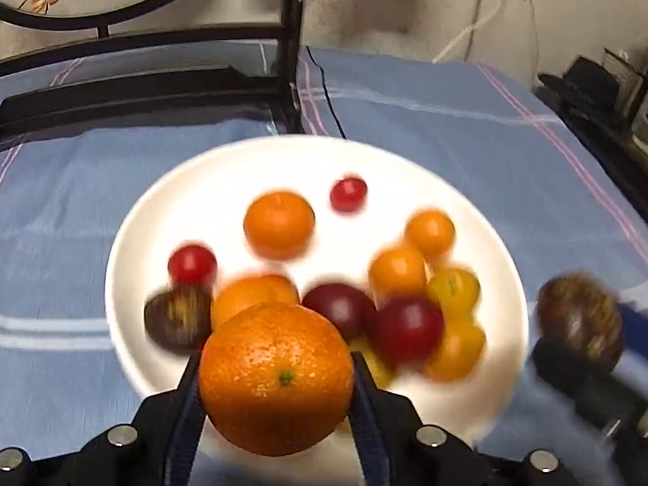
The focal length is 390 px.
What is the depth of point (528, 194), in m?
0.341
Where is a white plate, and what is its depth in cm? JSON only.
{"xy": [202, 199], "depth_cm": 27.3}
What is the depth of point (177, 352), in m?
0.187
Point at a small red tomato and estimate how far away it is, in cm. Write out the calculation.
Position in the image: (191, 265)
Edges: (168, 265), (216, 265)
Size in pixels = 216 - 168 = 48 px
Real size ~ 2.8 cm
Distance from the camera = focal length * real size / size in pixels = 390 * 2.8 / 48 = 22.8 cm
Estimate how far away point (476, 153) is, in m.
0.382
